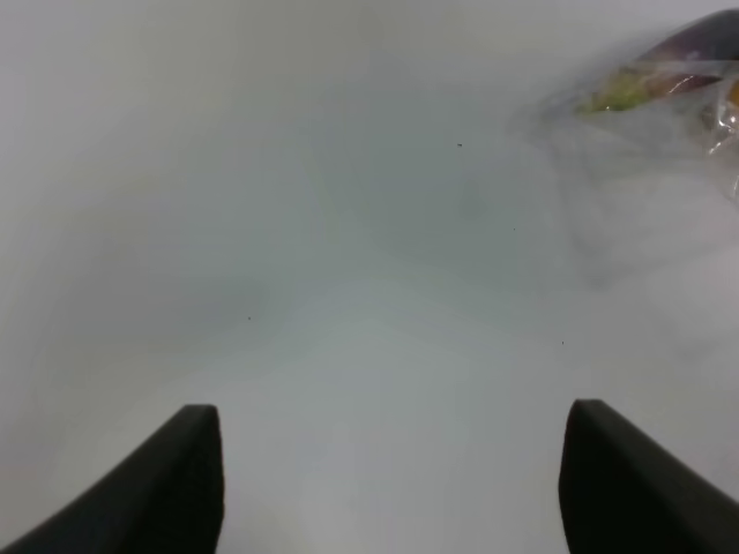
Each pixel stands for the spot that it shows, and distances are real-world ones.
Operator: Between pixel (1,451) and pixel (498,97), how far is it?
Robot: Around 398 mm, point to point.
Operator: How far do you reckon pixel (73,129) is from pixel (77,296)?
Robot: 132 mm or so.
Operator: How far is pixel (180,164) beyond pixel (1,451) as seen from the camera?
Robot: 107 mm more distance.
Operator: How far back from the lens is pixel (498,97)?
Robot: Pixel (498,97) sits about 527 mm away.
